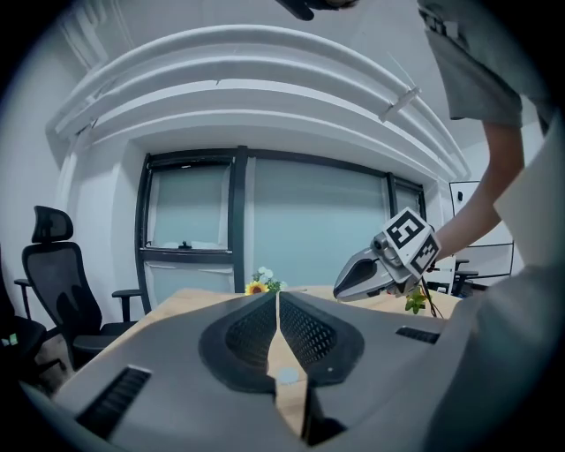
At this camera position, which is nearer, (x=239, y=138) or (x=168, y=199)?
(x=239, y=138)

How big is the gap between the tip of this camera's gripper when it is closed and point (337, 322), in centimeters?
6.0

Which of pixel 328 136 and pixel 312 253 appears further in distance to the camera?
pixel 312 253

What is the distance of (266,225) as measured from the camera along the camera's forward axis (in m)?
1.076

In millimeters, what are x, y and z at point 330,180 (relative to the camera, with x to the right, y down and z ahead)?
(489, -448, 1198)

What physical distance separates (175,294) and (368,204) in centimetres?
178.1

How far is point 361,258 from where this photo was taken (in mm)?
226

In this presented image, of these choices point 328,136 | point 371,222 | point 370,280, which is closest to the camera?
point 370,280

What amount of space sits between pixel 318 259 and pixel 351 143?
3.341 ft

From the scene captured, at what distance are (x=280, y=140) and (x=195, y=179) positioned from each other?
2.499ft

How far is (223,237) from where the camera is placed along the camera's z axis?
99.9cm

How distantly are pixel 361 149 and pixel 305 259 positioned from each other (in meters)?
1.064

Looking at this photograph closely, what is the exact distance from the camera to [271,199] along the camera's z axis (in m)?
1.091

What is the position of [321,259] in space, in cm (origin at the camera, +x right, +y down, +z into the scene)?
(37.4, 29.8, 114.0)

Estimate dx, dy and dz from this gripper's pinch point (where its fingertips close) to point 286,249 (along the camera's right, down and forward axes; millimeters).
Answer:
(46, 135, 983)

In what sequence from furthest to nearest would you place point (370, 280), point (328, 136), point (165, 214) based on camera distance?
point (165, 214)
point (328, 136)
point (370, 280)

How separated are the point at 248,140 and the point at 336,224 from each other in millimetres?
1043

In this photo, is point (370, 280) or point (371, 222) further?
point (371, 222)

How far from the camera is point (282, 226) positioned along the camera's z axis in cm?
109.7

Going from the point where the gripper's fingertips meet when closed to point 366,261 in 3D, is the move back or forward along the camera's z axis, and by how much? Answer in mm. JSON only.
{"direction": "forward", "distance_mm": 111}

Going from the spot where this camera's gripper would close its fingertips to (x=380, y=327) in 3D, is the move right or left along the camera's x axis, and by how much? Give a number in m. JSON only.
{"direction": "right", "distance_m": 0.037}

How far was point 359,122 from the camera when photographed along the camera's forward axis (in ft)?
2.734

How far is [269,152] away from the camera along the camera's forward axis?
1050 millimetres

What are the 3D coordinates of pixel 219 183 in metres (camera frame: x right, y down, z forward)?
(-0.498, -0.360, 1.007)

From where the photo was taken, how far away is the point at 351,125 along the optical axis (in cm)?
87.8

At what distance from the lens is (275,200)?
3.598 ft

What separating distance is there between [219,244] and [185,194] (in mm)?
512
